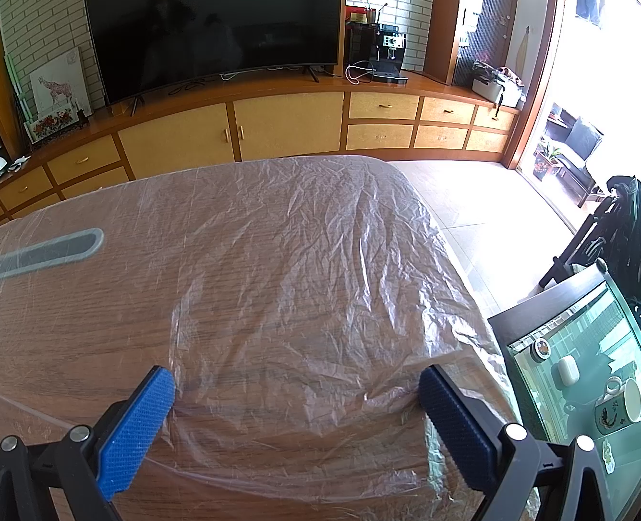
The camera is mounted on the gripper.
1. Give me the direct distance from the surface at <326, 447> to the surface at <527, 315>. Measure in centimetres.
53.5 cm
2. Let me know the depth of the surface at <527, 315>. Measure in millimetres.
460 mm
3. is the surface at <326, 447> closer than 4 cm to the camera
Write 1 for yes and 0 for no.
0
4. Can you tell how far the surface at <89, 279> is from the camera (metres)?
0.150 m
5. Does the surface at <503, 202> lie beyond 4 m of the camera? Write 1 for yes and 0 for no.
0
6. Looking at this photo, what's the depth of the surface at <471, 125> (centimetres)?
166.6 cm
